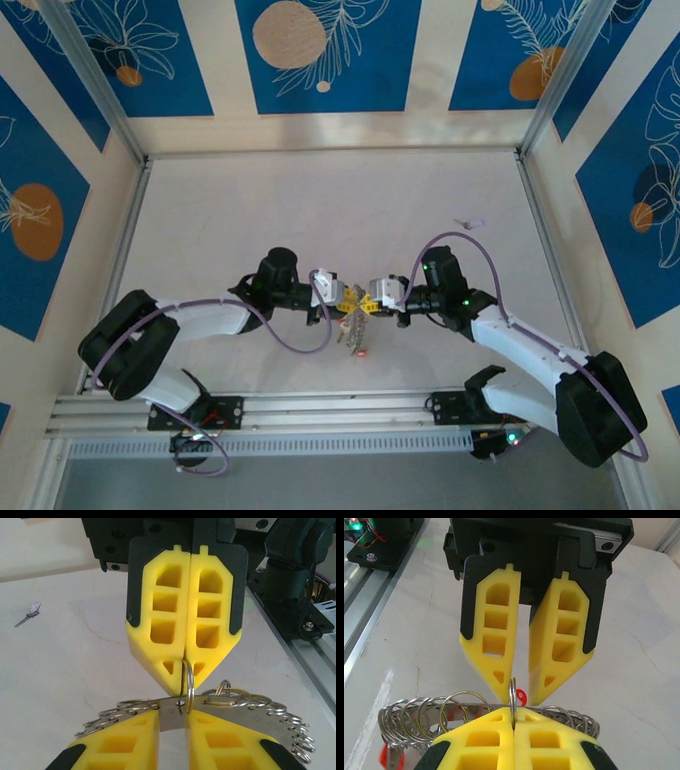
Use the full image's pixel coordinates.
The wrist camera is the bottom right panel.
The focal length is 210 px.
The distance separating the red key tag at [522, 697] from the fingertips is 15.4 centimeters.
